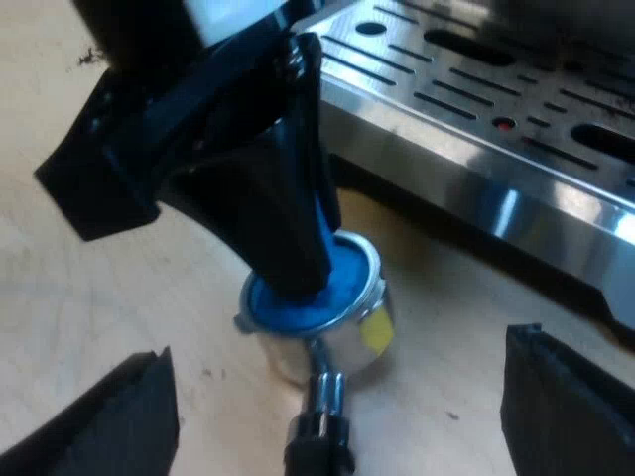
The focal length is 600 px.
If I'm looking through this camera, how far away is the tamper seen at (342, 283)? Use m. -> 0.236 metres
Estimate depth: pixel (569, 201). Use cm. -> 25.4 centimetres
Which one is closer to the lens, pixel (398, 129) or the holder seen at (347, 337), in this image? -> the holder seen at (347, 337)
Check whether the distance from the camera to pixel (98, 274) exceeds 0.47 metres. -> no
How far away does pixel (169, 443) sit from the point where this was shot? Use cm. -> 10.9 centimetres
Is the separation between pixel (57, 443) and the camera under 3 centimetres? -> no
